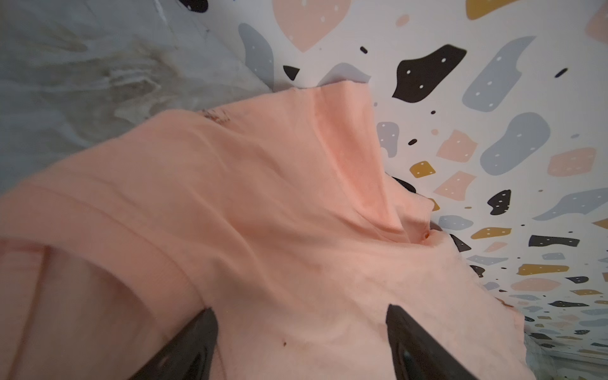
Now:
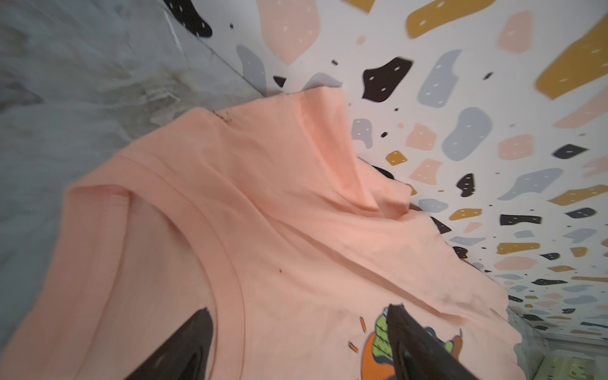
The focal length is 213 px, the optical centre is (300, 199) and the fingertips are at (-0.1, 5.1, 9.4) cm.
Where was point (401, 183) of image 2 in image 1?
[423, 198]
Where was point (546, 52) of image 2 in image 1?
out of view
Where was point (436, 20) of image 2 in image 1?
out of view
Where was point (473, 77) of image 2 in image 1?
[541, 74]
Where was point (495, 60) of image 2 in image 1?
[578, 52]
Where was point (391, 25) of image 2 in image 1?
[448, 1]
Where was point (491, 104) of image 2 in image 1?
[555, 109]
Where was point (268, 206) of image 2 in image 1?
[279, 236]
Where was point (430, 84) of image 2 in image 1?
[483, 82]
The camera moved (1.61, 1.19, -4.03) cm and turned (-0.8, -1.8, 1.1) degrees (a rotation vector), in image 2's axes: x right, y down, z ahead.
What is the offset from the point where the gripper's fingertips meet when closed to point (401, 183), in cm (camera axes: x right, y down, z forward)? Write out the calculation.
In image 1: (423, 198)
Lens distortion: small
Without the rotation = (423, 198) rotated by (0.8, 1.8, -1.1) degrees = (432, 193)
Disparity in x = 432 - 401 = 31 px
Pixels from centre = 432 - 300 = 132 px
Depth = (focal length × move right - pixels from centre × move ahead) / disparity = (213 × 1.61 - 132 × (-4.03)) / 31 = (342.93 - (-531.96)) / 31 = 874.89 / 31 = 28.2 cm
Right of the camera ≈ 13.4 cm
Down from the camera ≈ -1.9 cm
Offset = (right, down, depth) - fingertips = (13.4, -1.9, 28.2) - (-0.1, 5.1, 9.4) = (13.5, -7.0, 18.8) cm
Is that point where the fingertips would close? no
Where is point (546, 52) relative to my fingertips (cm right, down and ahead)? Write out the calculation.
In image 1: out of view, so can't triangulate
Estimated depth ≈ 14.4 cm
Right of the camera ≈ 16.6 cm
Down from the camera ≈ -9.3 cm
Offset = (right, down, depth) - fingertips = (16.6, -9.3, 14.4) - (-0.1, 5.1, 9.4) = (16.7, -14.4, 5.0) cm
Is that point where the fingertips would close? no
